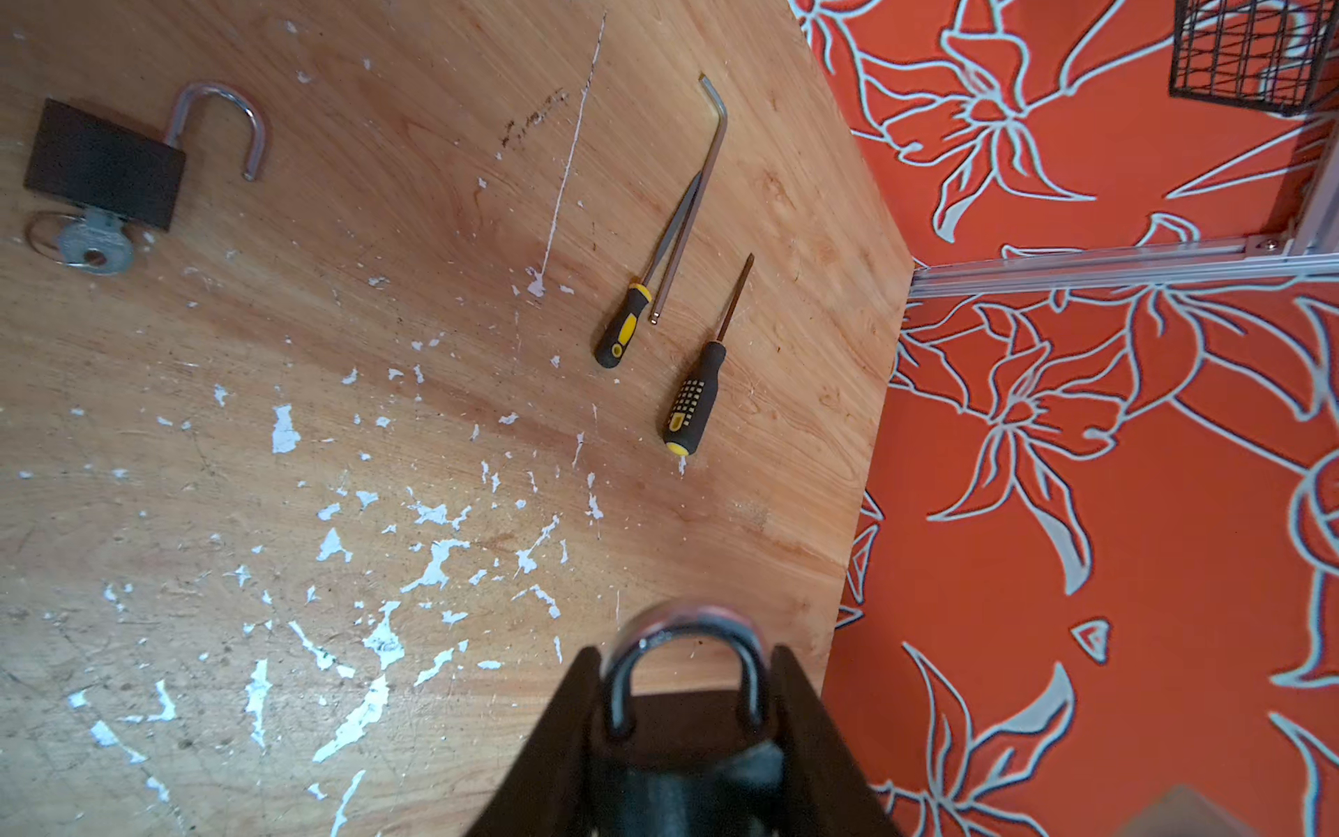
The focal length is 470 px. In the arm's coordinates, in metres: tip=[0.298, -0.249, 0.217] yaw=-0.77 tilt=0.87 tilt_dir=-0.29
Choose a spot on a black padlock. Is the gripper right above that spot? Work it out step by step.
Black padlock: pixel (696, 724)
Where the gripper would land: (374, 482)
Gap right in the image ≈ -0.013 m, ignoring height (the point only appears right of the landing spot because of the viewpoint)
Gap up in the image ≈ 0.006 m, ignoring height (the point only appears below the landing spot because of the viewpoint)
Image right, in the arm's axes = (cos(yaw), sin(yaw)) = (cos(-0.77), sin(-0.77)) = (0.718, -0.696)
Image up, in the arm's axes = (-sin(yaw), cos(yaw)) = (0.696, 0.718)
Move = gap right × image right + gap up × image up = -0.013 × (0.718, -0.696) + 0.006 × (0.696, 0.718) = (-0.005, 0.013) m
New position = tip + move = (0.298, -0.249) + (-0.005, 0.013) = (0.293, -0.236) m
Length of the move = √((-0.005)² + 0.013²) = 0.014 m
Lined up (within 0.02 m)? 0.014 < 0.02, so yes
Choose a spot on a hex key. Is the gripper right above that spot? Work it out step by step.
Hex key: pixel (712, 153)
Where the gripper would land: (374, 482)
Gap right in the image ≈ 0.249 m
Gap up in the image ≈ 0.210 m
Image right, in the arm's axes = (cos(yaw), sin(yaw)) = (cos(-0.77), sin(-0.77)) = (0.718, -0.696)
Image up, in the arm's axes = (-sin(yaw), cos(yaw)) = (0.696, 0.718)
Move = gap right × image right + gap up × image up = 0.249 × (0.718, -0.696) + 0.210 × (0.696, 0.718) = (0.325, -0.023) m
New position = tip + move = (0.298, -0.249) + (0.325, -0.023) = (0.623, -0.272) m
Length of the move = √(0.325² + (-0.023)²) = 0.326 m
Lined up (within 0.02 m)? 0.326 ≥ 0.02, so no
